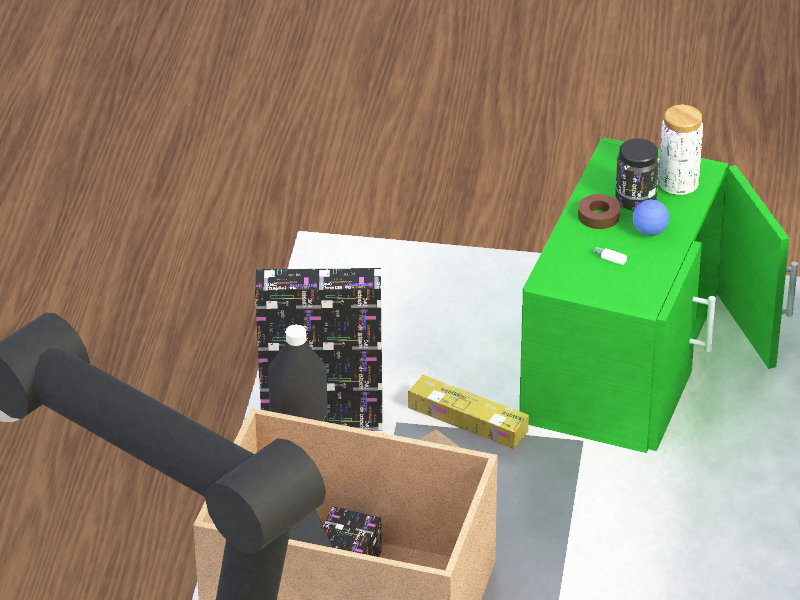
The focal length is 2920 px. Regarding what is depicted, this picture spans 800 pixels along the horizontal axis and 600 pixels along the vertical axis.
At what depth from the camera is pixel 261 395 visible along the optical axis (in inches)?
180.79

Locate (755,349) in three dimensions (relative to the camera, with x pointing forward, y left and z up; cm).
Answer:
(478.3, -58.2, -8.1)

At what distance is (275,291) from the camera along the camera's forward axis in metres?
4.457

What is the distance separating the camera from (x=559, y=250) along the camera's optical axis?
455.8 cm

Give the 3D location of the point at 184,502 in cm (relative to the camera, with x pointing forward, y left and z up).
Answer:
(554.5, 40.9, -38.4)

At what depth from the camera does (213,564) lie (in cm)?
420.5

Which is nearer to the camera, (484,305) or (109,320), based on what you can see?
(484,305)

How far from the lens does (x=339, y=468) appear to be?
4.370 metres

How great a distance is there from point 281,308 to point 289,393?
16.5cm

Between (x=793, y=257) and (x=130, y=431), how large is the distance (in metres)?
2.653

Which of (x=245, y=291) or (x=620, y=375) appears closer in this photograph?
(x=620, y=375)

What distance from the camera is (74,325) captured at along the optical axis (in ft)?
19.507

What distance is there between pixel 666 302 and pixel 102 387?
1046 millimetres

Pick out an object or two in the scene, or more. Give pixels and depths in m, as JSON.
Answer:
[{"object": "plug", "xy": [610, 255], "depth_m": 4.529}]

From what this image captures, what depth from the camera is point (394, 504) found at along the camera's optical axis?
14.385 ft

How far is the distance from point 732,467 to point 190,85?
2365 mm

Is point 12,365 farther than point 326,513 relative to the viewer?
No

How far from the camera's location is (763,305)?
15.445ft
